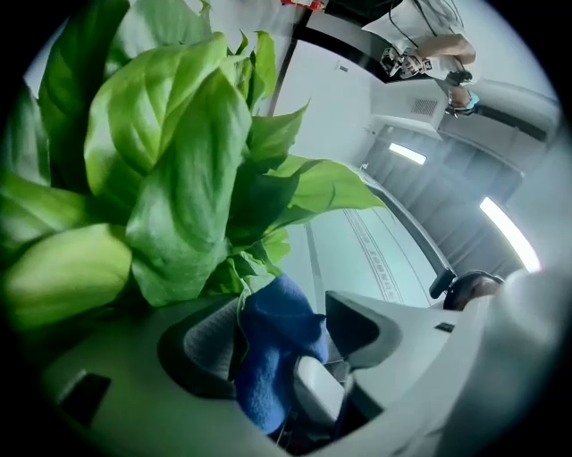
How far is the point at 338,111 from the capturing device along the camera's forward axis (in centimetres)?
272.7

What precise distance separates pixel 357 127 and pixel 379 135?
87.3 cm

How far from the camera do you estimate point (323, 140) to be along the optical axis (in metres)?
3.284

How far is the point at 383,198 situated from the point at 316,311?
2.607 meters

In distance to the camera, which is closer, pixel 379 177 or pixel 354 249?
pixel 354 249

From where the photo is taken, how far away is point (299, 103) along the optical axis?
8.589 ft

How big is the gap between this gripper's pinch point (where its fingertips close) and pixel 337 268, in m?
0.707

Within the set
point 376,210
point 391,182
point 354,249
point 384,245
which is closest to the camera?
point 354,249

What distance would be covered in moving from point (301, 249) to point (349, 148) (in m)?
4.130

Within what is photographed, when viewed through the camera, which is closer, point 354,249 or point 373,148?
point 354,249

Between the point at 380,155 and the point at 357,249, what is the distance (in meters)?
3.979

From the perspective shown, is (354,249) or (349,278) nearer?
(349,278)

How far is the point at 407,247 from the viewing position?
4.082 ft

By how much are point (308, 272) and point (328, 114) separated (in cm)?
394.7

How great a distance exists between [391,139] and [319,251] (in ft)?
14.037

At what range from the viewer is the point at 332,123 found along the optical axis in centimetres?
296.8

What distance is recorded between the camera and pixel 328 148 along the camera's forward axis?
3.447 m

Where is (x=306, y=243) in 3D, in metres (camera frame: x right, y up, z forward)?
(0.125, -0.088, 0.797)

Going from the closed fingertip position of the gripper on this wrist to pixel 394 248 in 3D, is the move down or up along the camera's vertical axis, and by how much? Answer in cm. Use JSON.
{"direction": "down", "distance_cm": 14.5}

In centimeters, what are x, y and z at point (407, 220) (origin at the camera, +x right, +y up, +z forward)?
(193.4, 13.5, 172.2)

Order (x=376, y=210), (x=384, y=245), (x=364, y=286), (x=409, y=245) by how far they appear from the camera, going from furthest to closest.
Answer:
(x=376, y=210), (x=409, y=245), (x=384, y=245), (x=364, y=286)

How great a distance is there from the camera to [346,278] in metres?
0.693

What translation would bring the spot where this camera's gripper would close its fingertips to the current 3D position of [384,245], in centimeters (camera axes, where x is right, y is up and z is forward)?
(91.5, -10.9, 97.7)

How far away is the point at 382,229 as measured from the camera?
4.303 ft

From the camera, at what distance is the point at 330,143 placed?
131.72 inches

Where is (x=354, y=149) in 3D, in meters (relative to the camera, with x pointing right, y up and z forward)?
(2.102, 2.409, 3.515)
